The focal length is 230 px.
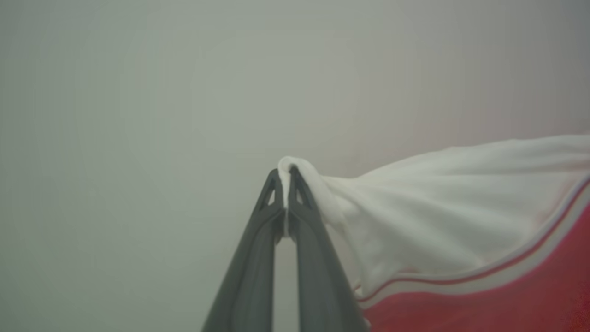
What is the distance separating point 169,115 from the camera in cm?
34.0

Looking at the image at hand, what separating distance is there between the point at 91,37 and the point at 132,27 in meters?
0.061

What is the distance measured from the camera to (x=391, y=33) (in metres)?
0.351

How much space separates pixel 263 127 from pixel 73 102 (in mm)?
282

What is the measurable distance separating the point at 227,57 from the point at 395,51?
261mm

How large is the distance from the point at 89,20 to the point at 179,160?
0.231 meters

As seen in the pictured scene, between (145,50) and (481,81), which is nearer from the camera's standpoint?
(145,50)

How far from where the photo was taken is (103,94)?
32.4 cm

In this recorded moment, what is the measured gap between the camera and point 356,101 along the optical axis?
367 mm

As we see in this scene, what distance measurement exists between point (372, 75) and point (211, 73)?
24.9cm

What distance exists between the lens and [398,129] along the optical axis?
382mm

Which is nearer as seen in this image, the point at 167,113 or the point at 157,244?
the point at 167,113

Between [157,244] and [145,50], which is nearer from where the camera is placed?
[145,50]

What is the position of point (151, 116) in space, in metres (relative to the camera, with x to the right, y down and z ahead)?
(-0.214, -0.061, 0.337)

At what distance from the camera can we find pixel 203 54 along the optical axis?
331 millimetres

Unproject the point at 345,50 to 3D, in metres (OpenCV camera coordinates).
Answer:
(0.081, -0.167, 0.351)

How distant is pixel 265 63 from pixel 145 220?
1.034 ft

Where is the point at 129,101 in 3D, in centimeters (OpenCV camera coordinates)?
(-24.3, -8.2, 33.1)

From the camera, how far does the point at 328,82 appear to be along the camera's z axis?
0.356 meters

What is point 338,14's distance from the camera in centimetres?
34.5

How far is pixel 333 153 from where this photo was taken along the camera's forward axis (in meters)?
0.385
